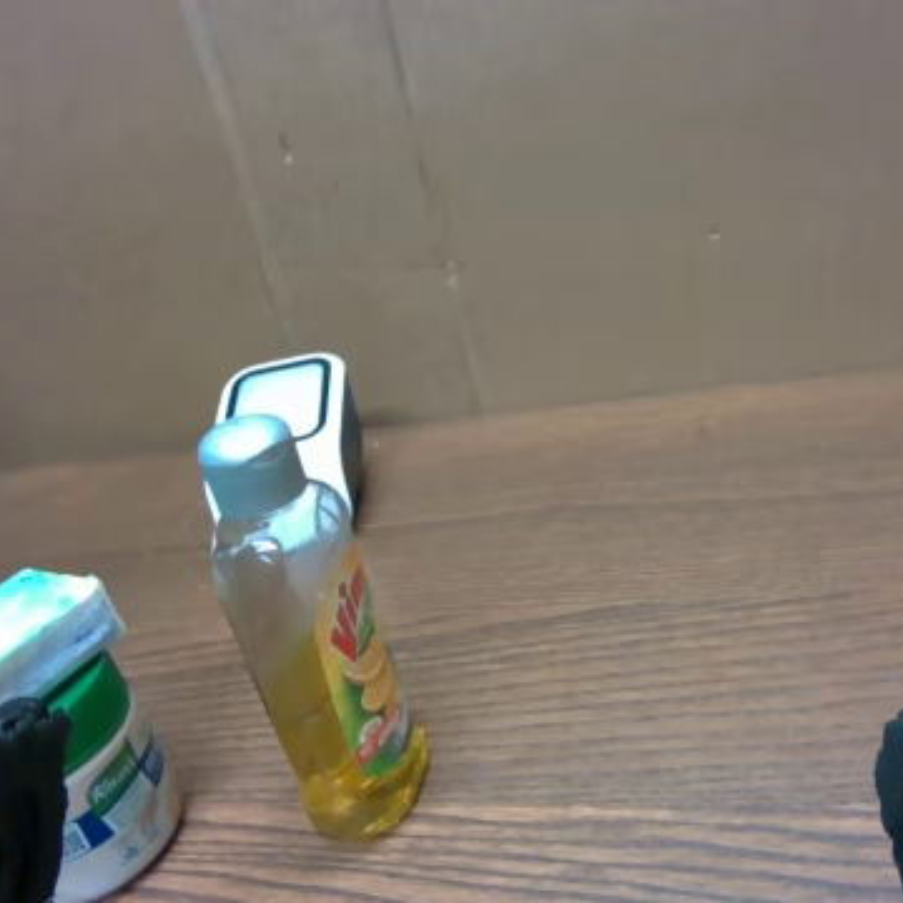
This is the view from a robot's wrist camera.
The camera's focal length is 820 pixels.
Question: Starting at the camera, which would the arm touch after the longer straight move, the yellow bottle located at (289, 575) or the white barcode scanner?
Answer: the white barcode scanner

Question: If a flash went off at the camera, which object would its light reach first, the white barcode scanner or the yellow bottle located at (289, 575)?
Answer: the yellow bottle

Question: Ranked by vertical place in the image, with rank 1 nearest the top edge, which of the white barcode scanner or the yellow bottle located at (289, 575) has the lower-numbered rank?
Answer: the white barcode scanner

